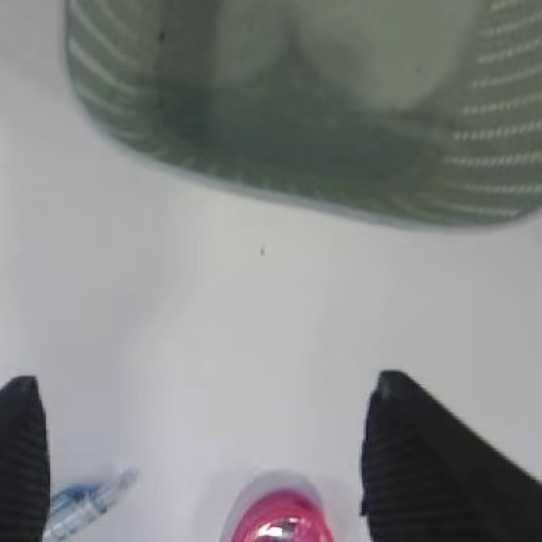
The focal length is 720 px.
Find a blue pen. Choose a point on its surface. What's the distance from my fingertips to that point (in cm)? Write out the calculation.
Where the fingertips would meet: pixel (202, 395), depth: about 12.1 cm
Blue pen: pixel (77, 505), depth: about 27.4 cm
Forward = object depth - fingertip depth = 27.4 - 12.1 = 15.3 cm
Right of the fingertips: about -4.8 cm
Down from the fingertips: about 7.3 cm
Distance = sqrt(forward^2 + right^2 + down^2) = sqrt(15.3^2 + (-4.8)^2 + 7.3^2) = 17.6 cm
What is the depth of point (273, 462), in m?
0.28
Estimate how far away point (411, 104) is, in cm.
28.1
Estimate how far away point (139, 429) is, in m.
0.28
